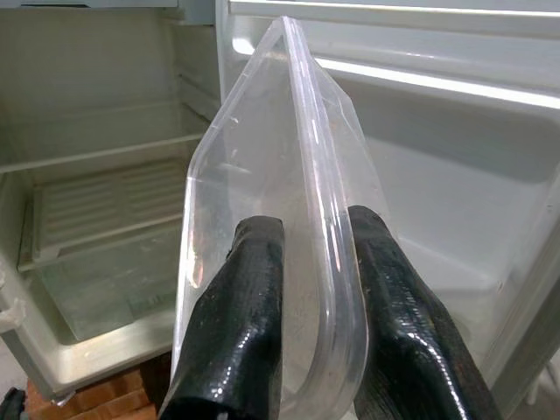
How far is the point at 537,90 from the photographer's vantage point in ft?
0.702

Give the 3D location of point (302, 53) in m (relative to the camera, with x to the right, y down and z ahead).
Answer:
(0.008, -0.054, 0.125)

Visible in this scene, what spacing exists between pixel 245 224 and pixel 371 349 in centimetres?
3.8

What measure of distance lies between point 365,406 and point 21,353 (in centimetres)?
69.2

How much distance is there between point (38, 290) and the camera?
0.612 m

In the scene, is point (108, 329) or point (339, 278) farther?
point (108, 329)

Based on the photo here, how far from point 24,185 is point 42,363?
1.155 ft

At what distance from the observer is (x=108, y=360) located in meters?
0.688

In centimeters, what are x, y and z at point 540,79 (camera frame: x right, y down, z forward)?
(15.8, -7.6, 21.1)

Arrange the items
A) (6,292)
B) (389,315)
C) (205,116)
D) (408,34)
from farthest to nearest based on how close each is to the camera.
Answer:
(205,116), (6,292), (408,34), (389,315)

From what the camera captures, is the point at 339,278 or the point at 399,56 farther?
the point at 399,56

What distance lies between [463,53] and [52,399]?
0.827 m

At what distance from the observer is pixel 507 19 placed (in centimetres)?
21.4

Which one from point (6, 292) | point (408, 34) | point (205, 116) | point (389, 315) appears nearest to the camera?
point (389, 315)

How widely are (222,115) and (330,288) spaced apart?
0.152 meters

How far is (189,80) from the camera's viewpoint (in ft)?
2.343

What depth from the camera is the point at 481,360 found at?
1.148 ft

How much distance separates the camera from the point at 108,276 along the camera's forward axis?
2.208 feet

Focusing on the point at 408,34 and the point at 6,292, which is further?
the point at 6,292

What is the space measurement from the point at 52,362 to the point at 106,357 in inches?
3.65

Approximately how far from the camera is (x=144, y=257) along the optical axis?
27.13 inches

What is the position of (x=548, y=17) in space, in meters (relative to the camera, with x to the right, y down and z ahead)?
(0.155, -0.107, 0.201)

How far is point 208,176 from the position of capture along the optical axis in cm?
21.0
